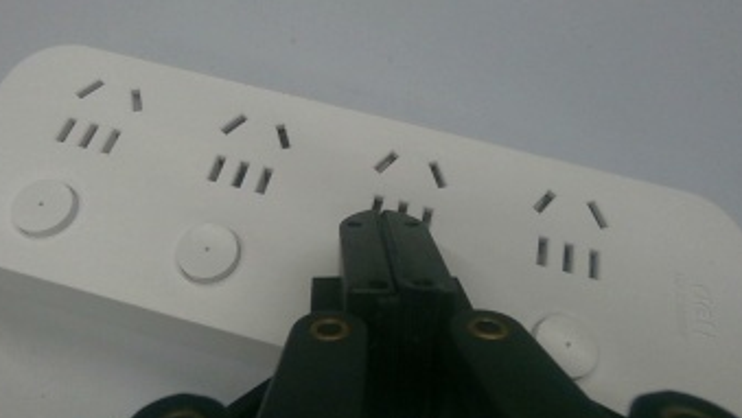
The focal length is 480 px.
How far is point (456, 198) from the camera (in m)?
0.119
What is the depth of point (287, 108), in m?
0.129
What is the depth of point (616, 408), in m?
0.100
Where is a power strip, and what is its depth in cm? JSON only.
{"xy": [149, 184], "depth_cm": 11.7}
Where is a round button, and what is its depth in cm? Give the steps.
Pixel: (44, 209)
Opposite edges: (21, 231), (66, 187)
Span in the image = sqrt((66 - 21)**2 + (231 - 187)**2) = 63 px
True span ~ 1.4 cm
Depth = focal length * true span / span in the image = 480 * 1.4 / 63 = 10.7 cm
